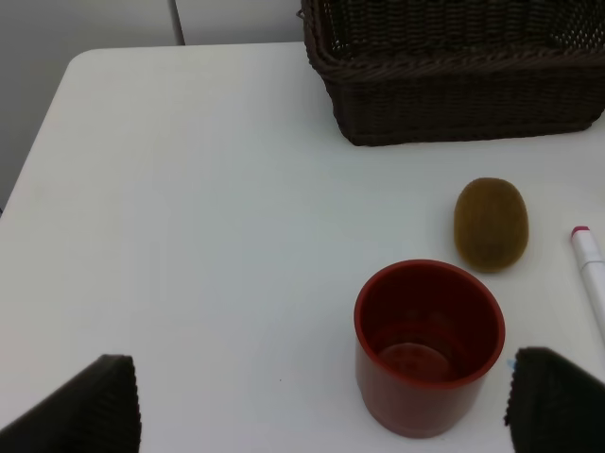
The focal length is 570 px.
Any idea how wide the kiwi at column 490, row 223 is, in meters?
0.054 meters
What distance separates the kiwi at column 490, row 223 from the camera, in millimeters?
It's roughly 440 millimeters from the lens.
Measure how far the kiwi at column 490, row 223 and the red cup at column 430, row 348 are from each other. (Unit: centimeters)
They're about 11.1 centimeters apart.
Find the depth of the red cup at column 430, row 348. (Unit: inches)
It's about 15.7 inches away.
